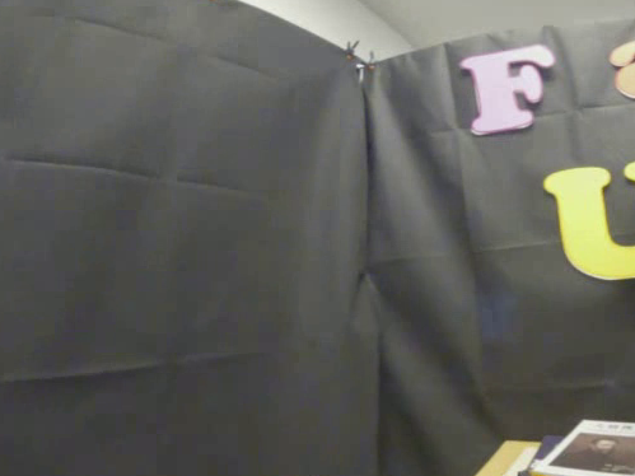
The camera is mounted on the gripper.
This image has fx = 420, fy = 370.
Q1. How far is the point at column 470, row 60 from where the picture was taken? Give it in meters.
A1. 1.249 meters

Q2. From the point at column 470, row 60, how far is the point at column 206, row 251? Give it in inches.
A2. 44.4 inches

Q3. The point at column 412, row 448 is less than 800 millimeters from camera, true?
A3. no

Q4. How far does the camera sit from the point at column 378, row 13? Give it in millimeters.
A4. 2731 millimeters

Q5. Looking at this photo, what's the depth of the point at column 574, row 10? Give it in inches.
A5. 85.0 inches

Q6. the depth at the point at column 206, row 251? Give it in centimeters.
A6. 86.1 centimeters

